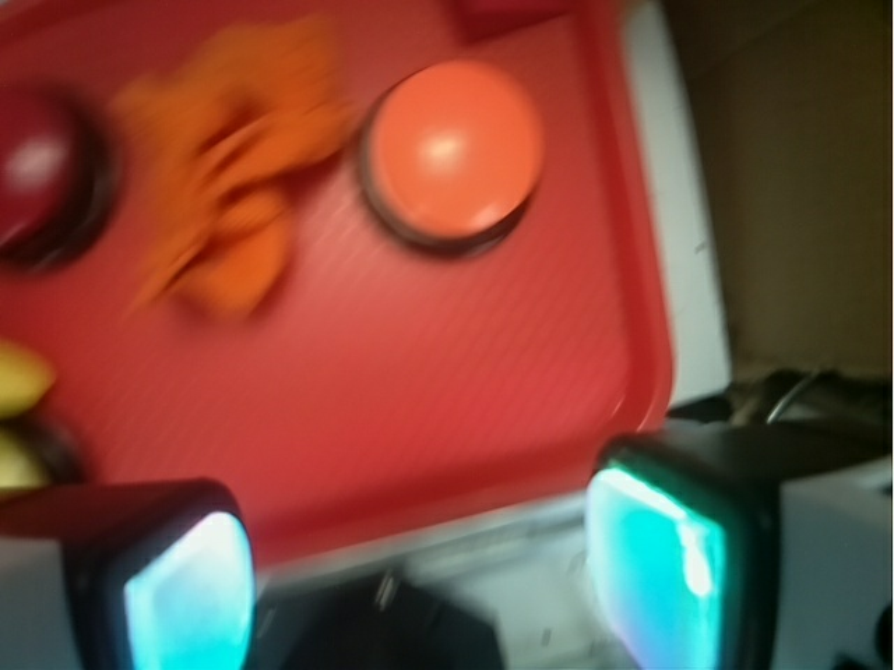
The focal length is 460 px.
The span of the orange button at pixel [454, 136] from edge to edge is 74mm.
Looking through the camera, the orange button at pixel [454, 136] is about 184mm away.
